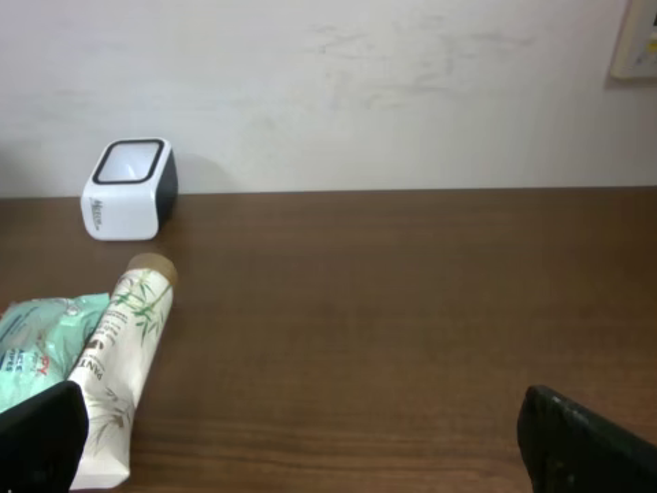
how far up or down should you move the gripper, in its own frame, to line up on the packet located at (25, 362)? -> Down by 12.3 cm
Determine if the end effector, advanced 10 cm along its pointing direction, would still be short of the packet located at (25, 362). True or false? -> True
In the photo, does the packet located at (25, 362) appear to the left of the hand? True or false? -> True
